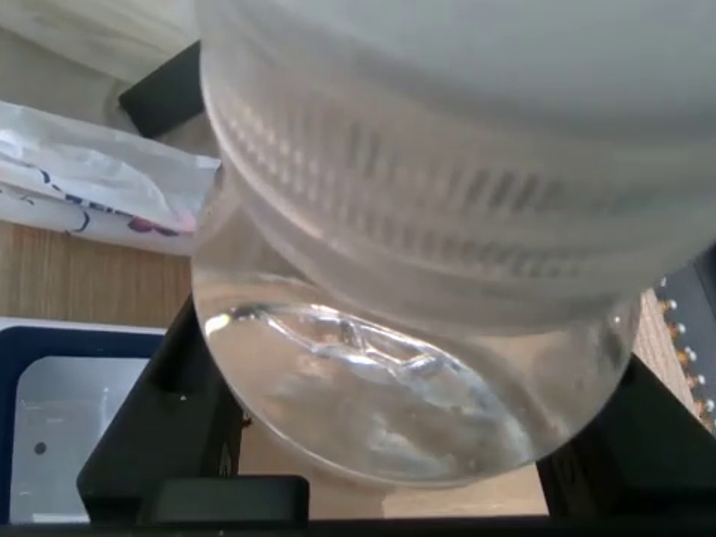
(1) hey which is further back, point (x=146, y=308) or point (x=26, y=242)
Solution: point (x=146, y=308)
(2) I'd like to know the distance between point (x=70, y=352) and point (x=184, y=111). Measure in centimetres. Leave out the unit.
Solution: 18.2
(3) Distance of point (x=70, y=352) from the lens (centimetres)? Leave out the unit.
Solution: 19.6
(4) Point (x=146, y=308) from point (x=5, y=257), distance (centimetres)? Leave out the unit.
Solution: 8.6
(5) Depth of point (x=184, y=111) from the viewer (centimetres)? Leave out the unit.
Solution: 31.3
(6) Depth estimate for point (x=15, y=230), please. Measure in centimetres. Leave out the unit.
Solution: 24.3
